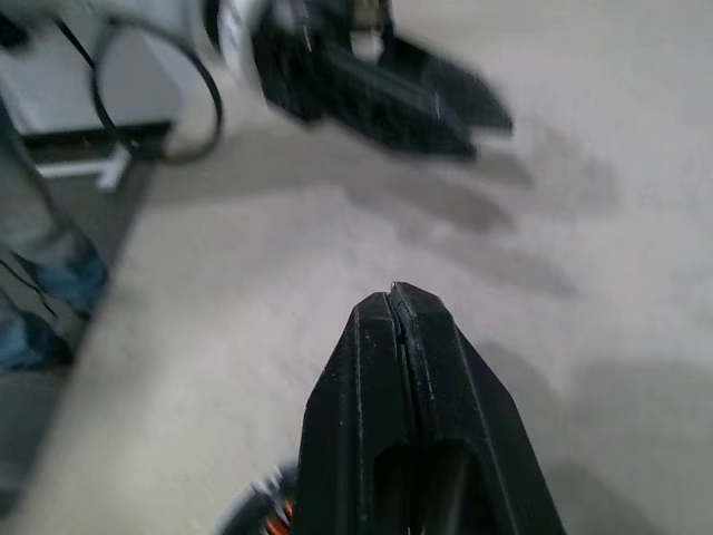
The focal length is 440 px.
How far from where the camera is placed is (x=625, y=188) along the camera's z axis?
0.21 metres

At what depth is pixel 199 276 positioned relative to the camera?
0.21 metres

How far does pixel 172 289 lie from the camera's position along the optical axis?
8.35 inches

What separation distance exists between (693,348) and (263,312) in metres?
0.17

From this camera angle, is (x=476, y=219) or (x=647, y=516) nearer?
(x=647, y=516)

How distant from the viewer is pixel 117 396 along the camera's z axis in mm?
178

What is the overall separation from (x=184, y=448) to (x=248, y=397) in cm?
2.8

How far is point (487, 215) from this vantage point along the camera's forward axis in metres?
0.21

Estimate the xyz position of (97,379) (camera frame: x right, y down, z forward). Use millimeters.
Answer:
(-107, 47, 184)

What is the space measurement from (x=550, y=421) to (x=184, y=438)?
13.0cm

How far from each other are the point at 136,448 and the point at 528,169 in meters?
0.22

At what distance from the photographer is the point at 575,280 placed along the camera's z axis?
185 millimetres

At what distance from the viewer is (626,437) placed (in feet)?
0.46

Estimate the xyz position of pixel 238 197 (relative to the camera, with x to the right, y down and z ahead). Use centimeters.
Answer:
(-6.3, -4.0, 24.8)

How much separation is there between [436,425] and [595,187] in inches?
7.94

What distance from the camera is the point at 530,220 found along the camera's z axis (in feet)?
0.69

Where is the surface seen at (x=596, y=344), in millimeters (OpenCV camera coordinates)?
(92, 29, 163)

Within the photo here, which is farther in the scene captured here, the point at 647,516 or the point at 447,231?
the point at 447,231

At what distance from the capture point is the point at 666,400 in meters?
0.15

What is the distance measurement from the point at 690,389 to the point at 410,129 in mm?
144

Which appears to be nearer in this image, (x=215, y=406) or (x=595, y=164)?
(x=215, y=406)
